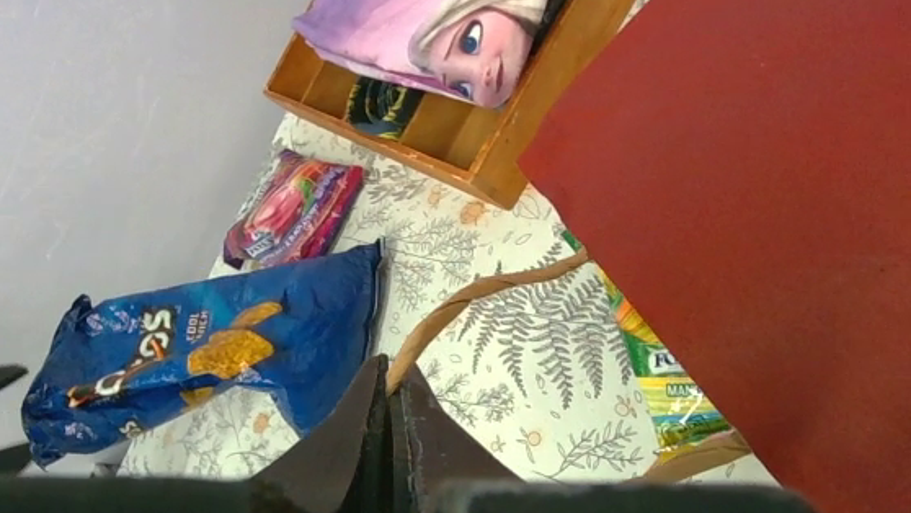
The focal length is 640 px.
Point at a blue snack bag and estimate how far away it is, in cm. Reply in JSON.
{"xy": [281, 330], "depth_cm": 46.2}
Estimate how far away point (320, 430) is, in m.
0.10
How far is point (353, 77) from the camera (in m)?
0.61
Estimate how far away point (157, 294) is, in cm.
54.9
